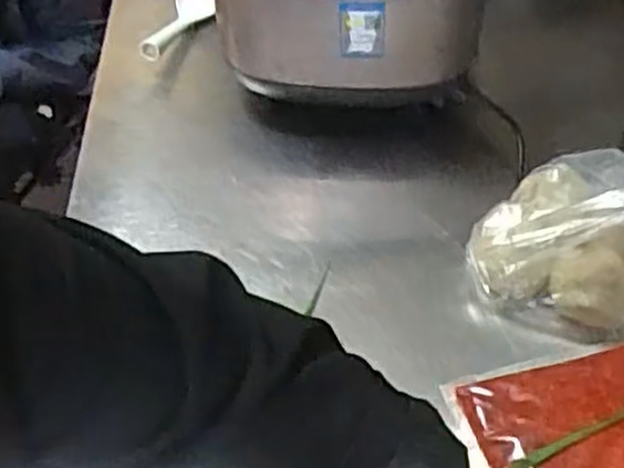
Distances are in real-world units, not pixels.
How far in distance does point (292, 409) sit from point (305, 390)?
0.050 feet

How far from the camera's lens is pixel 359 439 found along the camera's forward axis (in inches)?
15.49

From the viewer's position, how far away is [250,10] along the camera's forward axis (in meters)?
0.830

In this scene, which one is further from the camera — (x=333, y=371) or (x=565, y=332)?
(x=565, y=332)

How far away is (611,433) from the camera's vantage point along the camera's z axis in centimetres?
64.5

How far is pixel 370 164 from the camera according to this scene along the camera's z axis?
0.930 meters

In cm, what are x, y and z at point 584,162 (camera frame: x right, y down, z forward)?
(27.0, -7.1, 78.7)

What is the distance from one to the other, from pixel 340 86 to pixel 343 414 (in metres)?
0.539

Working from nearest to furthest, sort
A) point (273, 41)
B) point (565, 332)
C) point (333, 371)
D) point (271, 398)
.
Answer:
1. point (271, 398)
2. point (333, 371)
3. point (565, 332)
4. point (273, 41)

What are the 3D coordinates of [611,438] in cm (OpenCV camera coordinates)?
(24.3, 16.7, 64.2)

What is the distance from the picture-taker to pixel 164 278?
36.1 centimetres

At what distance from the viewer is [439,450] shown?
0.424 metres

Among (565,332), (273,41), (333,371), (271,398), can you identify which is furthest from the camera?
(273,41)

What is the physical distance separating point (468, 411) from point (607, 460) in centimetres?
12.0

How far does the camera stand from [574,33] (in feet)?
3.950

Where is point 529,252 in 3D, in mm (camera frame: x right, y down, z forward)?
(199, 17, 730)

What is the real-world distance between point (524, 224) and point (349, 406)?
401mm

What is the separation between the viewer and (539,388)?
68.4cm

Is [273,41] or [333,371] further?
[273,41]

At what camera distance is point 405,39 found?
825 millimetres

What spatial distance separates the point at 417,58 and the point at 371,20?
2.79 inches

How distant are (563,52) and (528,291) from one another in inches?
24.49
